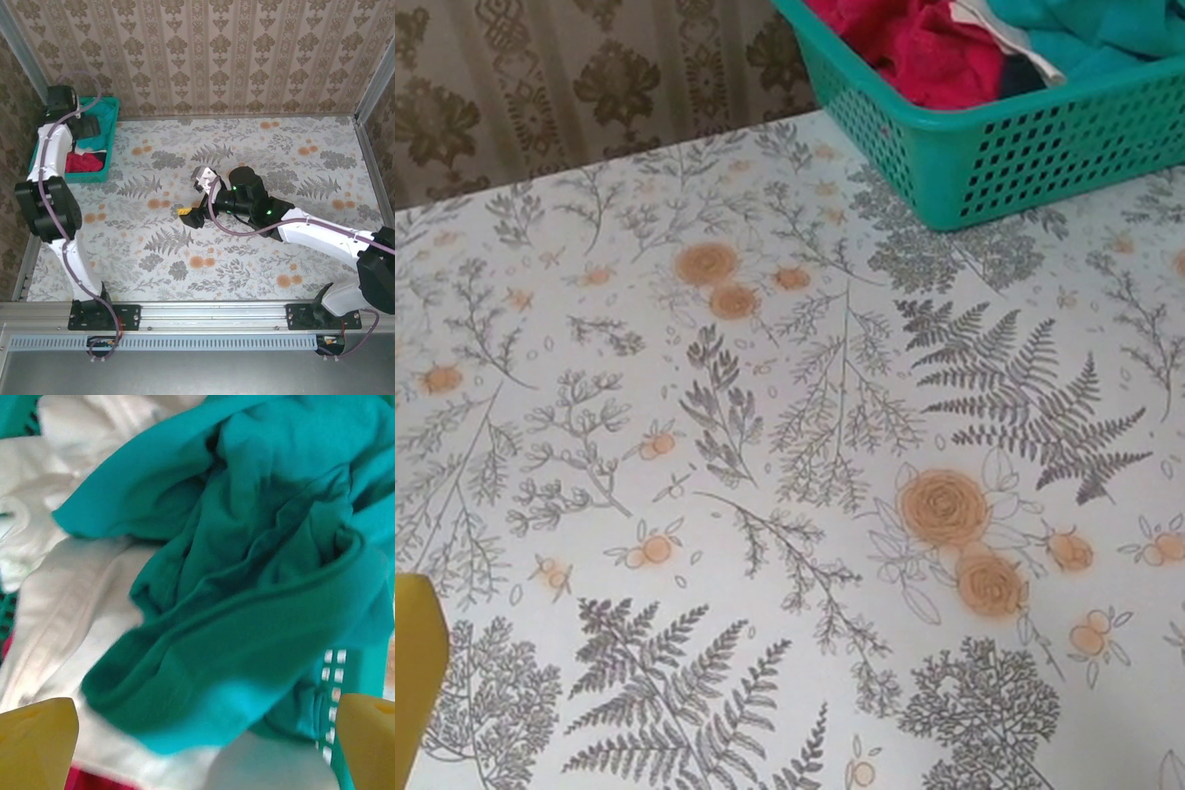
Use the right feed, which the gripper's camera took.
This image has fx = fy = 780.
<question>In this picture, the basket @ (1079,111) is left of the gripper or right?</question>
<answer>Easy: right.</answer>
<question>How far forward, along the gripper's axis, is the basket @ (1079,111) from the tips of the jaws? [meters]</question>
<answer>The basket @ (1079,111) is 0.372 metres ahead.</answer>
